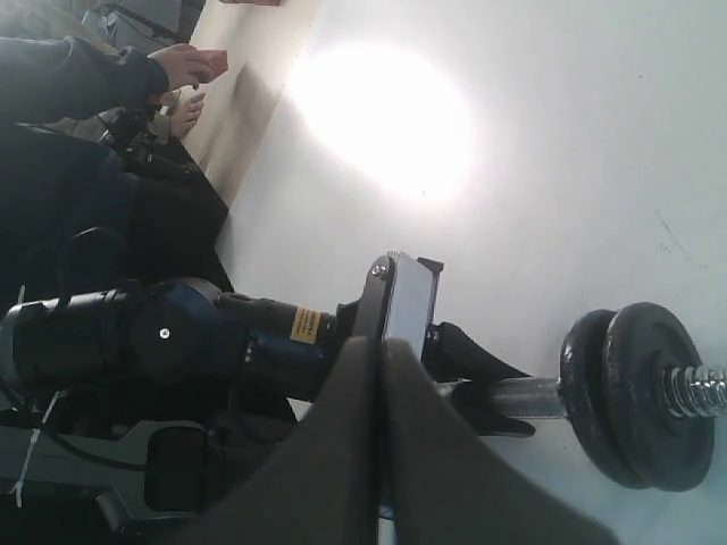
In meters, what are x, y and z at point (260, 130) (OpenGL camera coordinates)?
(-0.166, 0.196, -0.915)

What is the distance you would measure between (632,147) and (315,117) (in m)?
0.488

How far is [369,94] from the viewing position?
0.665 m

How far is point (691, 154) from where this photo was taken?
0.323 meters

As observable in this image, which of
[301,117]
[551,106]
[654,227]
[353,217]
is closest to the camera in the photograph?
[654,227]

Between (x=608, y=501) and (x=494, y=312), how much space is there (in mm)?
139

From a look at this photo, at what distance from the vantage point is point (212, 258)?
2.998 ft

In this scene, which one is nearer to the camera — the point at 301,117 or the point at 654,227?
the point at 654,227

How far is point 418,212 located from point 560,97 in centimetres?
15.5

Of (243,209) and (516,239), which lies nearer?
(516,239)

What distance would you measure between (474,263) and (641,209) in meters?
0.128

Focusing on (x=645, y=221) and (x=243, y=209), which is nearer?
(x=645, y=221)

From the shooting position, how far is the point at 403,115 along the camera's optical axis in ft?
1.925

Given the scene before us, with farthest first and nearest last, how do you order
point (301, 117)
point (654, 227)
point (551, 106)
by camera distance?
point (301, 117) > point (551, 106) > point (654, 227)

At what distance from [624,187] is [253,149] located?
0.672m

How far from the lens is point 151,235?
2.867 feet

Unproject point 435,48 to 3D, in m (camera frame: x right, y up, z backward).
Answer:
(0.075, 0.208, -0.580)

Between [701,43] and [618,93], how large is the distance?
53mm

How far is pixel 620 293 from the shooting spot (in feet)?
1.070

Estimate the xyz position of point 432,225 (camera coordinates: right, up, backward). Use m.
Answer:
(0.061, 0.021, -0.488)

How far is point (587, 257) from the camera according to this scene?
353 millimetres

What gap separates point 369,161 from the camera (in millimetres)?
613

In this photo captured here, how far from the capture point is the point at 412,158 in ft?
1.796
